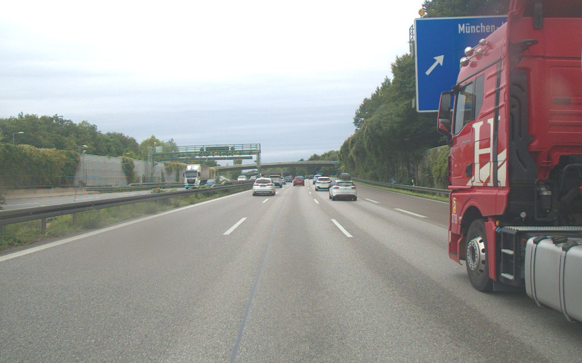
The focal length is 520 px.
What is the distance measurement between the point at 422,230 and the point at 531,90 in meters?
9.93

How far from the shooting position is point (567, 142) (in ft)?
18.4

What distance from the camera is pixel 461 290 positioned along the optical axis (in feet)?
23.5

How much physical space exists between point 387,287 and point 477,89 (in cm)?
295

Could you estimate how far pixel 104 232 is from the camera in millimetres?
14295

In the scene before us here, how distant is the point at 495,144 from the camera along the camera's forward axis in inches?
268

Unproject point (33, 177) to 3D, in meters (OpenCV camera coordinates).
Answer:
(-26.55, -0.35, 53.46)

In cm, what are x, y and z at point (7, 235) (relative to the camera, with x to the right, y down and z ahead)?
(-671, 122, 1231)

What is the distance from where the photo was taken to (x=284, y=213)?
2266cm

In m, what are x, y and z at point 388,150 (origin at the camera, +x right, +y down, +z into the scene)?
(13.52, -4.10, 71.30)

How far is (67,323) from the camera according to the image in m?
5.47

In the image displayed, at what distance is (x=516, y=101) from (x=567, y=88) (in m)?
0.65

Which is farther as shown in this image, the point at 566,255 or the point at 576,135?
the point at 576,135

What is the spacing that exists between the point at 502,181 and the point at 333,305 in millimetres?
2622

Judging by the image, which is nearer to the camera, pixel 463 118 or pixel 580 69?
pixel 580 69

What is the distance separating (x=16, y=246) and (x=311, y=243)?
21.5 ft

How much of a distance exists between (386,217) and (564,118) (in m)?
14.8

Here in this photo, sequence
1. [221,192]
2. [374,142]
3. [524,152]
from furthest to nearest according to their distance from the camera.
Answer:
[374,142], [221,192], [524,152]

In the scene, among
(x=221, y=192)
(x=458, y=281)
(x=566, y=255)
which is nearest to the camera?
(x=566, y=255)

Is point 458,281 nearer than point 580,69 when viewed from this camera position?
No

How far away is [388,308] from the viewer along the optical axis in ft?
20.7

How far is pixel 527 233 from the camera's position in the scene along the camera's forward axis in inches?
228

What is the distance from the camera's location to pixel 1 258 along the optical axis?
9.63 m
